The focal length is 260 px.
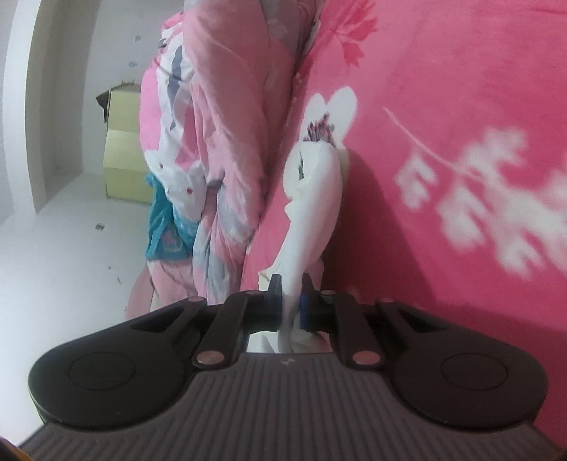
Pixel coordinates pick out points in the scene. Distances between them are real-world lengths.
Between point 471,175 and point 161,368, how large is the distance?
170mm

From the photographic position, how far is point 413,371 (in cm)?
4.9

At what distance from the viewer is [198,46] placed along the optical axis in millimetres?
402

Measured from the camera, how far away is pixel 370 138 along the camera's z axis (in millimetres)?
250

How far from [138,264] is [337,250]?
77.32 inches

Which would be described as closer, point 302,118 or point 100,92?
point 302,118

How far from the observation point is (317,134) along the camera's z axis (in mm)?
403

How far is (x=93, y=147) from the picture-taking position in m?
2.36

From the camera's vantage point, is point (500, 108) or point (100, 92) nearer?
point (500, 108)

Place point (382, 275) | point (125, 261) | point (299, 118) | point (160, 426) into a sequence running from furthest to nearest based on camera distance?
point (125, 261), point (299, 118), point (382, 275), point (160, 426)

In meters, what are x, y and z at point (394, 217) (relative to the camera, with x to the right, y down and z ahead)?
(0.084, -0.001, 0.196)

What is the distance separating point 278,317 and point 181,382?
0.05 metres

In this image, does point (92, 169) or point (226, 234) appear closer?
point (226, 234)

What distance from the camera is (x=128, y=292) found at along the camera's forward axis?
155.3 centimetres

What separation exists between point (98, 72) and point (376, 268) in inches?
121.07

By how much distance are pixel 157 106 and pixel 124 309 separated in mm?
1360

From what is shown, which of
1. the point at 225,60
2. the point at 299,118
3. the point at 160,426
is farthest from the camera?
the point at 299,118

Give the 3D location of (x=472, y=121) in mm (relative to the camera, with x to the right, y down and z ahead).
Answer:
(115, -61, 127)

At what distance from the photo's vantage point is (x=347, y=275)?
250mm

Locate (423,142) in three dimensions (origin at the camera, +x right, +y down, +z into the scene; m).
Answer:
(0.101, -0.057, 0.172)

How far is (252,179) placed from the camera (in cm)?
56.6

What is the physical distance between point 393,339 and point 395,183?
0.519 ft

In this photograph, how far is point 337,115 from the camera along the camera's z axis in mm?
340
